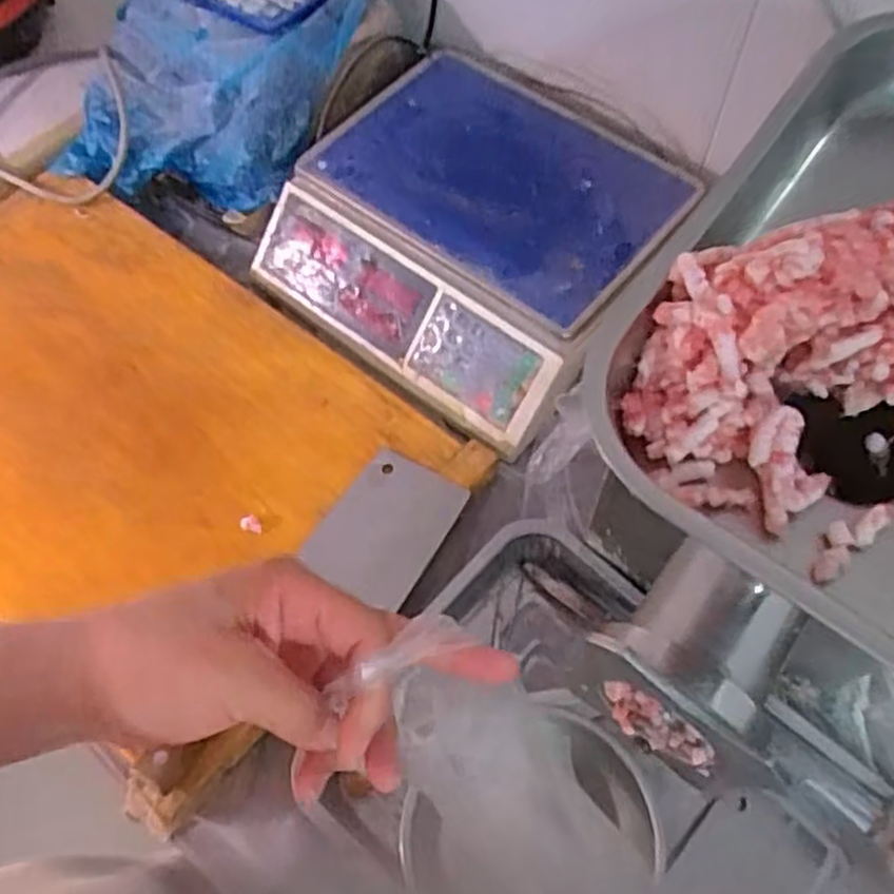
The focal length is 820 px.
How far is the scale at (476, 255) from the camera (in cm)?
77.3
